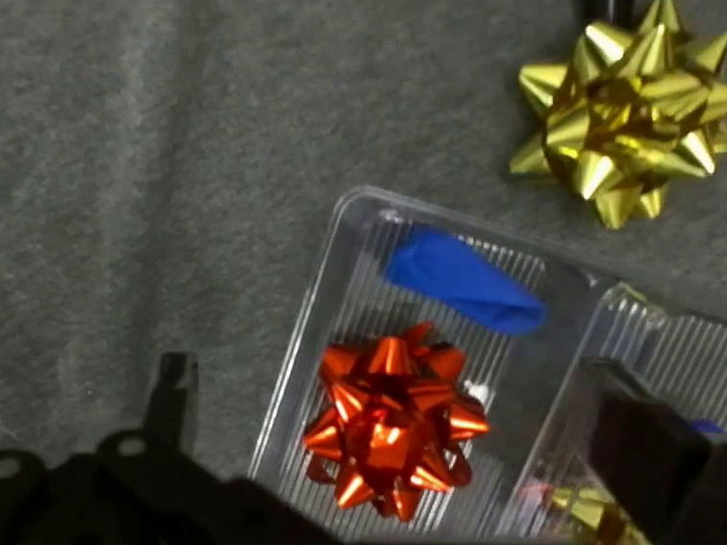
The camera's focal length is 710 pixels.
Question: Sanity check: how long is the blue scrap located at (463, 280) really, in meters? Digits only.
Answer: 0.059

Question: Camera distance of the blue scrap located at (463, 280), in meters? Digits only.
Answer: 0.239

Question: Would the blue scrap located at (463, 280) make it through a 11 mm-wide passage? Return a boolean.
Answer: False

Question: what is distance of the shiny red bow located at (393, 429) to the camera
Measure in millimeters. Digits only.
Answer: 234

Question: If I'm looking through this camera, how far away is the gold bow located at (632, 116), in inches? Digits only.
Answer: 8.7

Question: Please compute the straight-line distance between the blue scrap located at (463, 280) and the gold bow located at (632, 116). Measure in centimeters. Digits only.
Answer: 7.2

